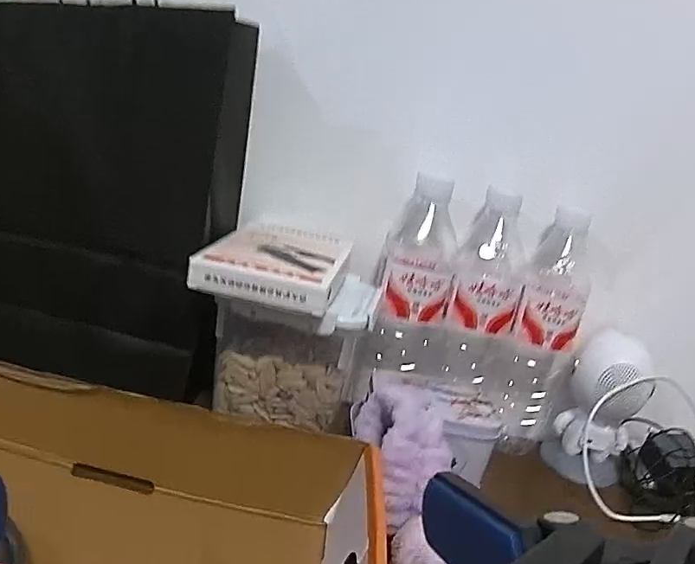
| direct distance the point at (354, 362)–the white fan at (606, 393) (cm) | 22.7 |
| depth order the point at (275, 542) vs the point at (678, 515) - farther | point at (678, 515) |
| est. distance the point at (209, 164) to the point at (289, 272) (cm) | 9.7 |
